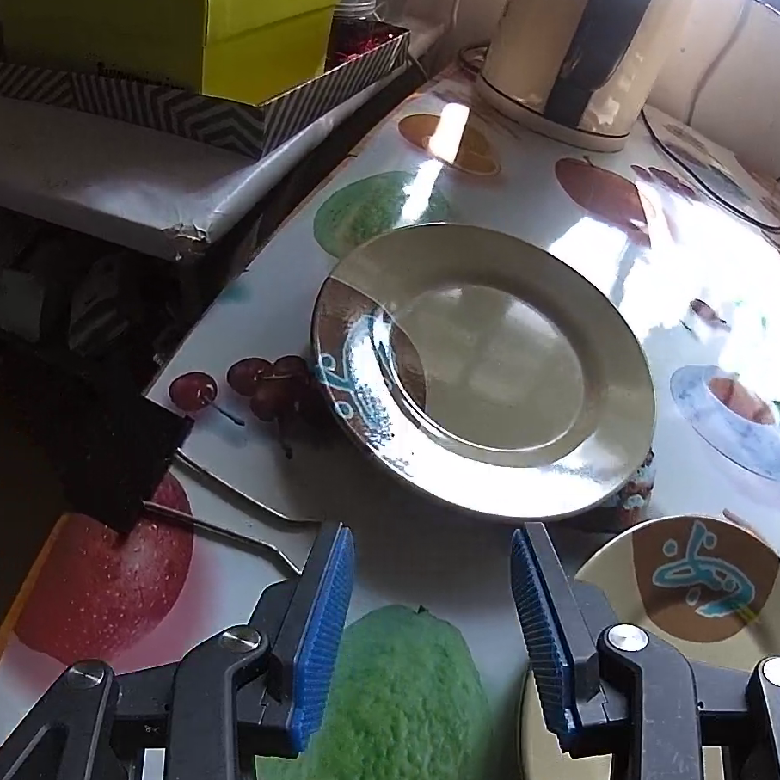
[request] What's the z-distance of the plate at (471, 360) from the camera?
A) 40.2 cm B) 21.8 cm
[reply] B) 21.8 cm
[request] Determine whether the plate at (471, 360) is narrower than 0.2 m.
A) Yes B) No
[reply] A) Yes
